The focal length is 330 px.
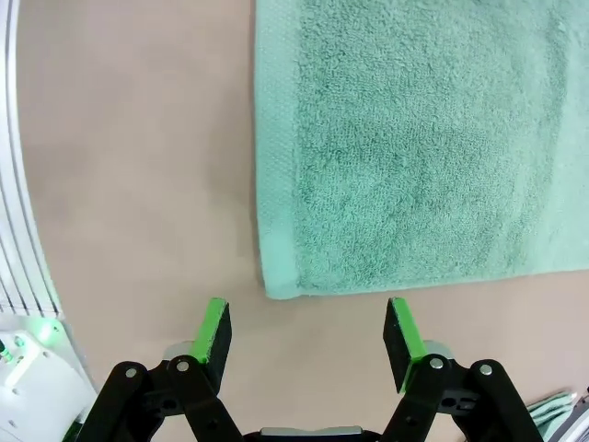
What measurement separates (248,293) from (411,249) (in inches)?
3.69

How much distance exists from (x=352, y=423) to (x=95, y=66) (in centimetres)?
30.0

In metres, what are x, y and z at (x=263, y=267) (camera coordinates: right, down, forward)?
(-0.017, 0.020, 0.173)

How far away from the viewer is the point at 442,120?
0.150 meters

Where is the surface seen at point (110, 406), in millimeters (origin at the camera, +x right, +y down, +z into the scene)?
(-54, 52, 78)

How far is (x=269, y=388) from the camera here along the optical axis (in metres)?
0.214

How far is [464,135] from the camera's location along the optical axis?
15.3 centimetres

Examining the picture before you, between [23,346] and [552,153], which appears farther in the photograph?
[23,346]

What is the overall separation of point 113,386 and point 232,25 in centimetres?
14.7

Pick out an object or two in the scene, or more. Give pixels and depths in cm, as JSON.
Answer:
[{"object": "towel", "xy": [414, 139], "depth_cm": 15.3}]

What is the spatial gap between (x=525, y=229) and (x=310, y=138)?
150mm

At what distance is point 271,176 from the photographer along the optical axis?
155 millimetres

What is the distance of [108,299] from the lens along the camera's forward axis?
0.578 ft

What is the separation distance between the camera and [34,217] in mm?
152

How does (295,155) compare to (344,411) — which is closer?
(295,155)

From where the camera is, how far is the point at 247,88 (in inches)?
5.45

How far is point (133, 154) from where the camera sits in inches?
5.72

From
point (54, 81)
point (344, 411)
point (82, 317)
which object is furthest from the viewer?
point (344, 411)
